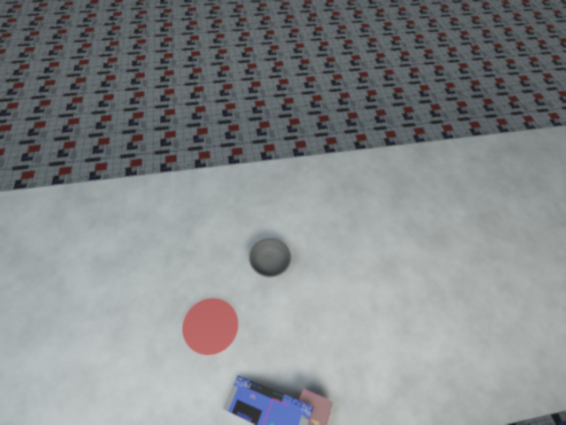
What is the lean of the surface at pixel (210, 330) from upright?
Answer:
90°
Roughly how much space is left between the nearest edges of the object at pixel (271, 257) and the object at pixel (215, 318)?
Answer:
73 mm
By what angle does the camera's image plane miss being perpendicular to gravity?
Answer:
31°
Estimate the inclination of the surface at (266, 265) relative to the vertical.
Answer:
89°
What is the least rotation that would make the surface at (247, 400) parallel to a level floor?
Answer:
20°
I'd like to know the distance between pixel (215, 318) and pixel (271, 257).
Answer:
154 mm
